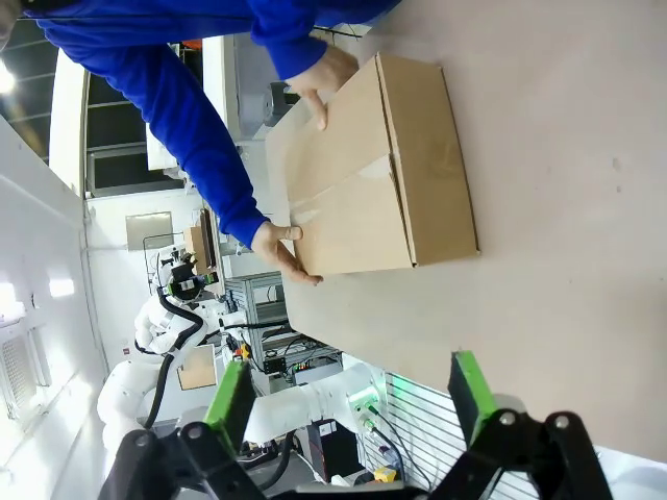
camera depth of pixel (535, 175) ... 14.2 inches
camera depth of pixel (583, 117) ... 11.3 inches
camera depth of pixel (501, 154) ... 15.7 inches
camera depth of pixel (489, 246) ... 17.6 inches
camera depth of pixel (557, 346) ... 14.2 inches
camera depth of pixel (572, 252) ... 13.0 inches
